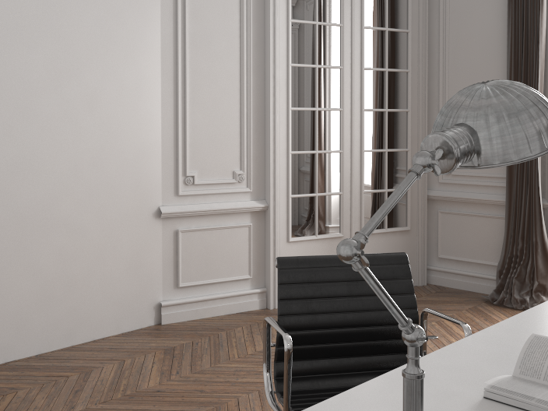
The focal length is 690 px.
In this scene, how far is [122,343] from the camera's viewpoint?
14.5 ft

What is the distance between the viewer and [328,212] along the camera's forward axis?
17.9 feet

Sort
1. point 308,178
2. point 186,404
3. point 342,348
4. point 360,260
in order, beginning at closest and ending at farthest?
point 360,260 < point 342,348 < point 186,404 < point 308,178

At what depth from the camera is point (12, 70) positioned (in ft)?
12.9

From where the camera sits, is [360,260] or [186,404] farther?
[186,404]

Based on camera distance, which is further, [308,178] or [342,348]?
[308,178]

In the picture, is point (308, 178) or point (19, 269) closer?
point (19, 269)

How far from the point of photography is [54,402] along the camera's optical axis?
3512 millimetres

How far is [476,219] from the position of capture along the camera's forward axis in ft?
18.8

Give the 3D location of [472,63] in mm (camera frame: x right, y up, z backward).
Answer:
(1641, 1176, -5633)

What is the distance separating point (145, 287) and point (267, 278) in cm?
96

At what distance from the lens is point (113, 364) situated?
4.04 m

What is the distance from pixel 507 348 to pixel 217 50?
3454mm

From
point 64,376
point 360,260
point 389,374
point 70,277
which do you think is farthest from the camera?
point 70,277

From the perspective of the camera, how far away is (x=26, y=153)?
4033mm

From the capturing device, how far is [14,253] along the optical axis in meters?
4.04

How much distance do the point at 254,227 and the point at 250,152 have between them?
1.87ft

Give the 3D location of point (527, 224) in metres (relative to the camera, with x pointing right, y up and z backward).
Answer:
(1.94, -0.14, -5.31)

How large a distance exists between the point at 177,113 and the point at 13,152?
1.20 metres

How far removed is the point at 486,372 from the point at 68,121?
3176mm

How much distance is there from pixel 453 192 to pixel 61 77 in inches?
132

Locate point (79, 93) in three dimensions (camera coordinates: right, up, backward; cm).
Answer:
(-122, 70, -425)

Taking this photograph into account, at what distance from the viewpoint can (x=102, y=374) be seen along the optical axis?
3893mm
